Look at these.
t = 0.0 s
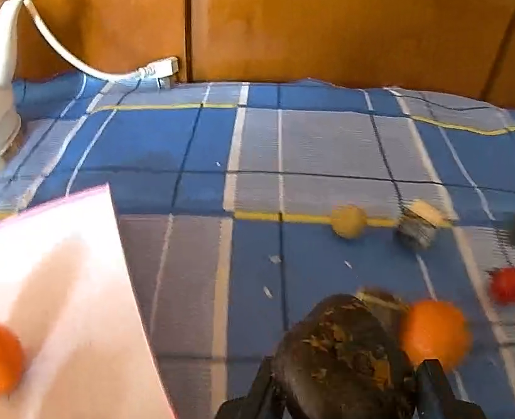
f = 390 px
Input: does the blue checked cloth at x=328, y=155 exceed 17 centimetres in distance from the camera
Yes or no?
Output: yes
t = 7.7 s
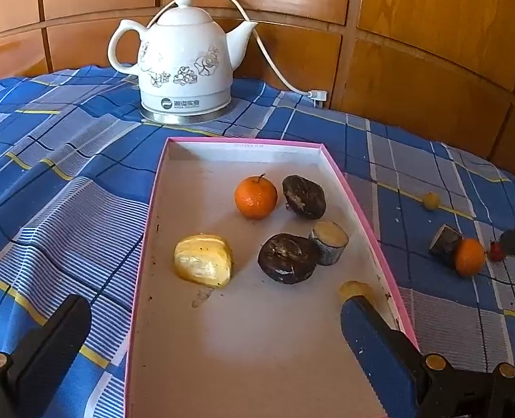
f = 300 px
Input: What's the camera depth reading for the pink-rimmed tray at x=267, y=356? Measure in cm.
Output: 18.8 centimetres
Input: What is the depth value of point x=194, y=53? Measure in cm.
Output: 37.1 centimetres
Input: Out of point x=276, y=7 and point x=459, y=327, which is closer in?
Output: point x=459, y=327
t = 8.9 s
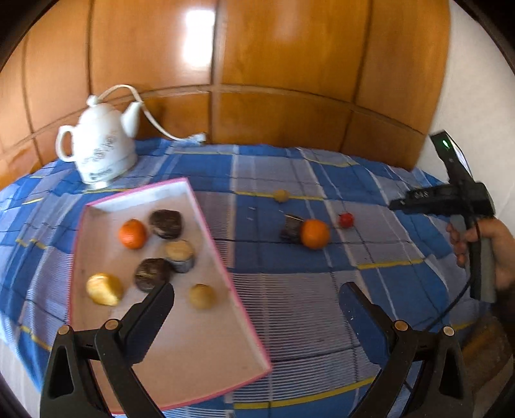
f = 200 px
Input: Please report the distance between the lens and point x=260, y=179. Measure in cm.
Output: 38.7 centimetres
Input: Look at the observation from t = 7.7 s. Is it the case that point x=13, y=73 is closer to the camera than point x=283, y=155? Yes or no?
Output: no
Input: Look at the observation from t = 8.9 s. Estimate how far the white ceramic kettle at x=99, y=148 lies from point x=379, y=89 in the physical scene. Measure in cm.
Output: 73.2 centimetres
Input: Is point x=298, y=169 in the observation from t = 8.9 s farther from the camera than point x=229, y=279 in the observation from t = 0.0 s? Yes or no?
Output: yes
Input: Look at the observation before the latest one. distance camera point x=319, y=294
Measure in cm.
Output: 23.1 centimetres
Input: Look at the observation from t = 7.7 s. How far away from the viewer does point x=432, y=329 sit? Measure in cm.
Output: 21.9 centimetres
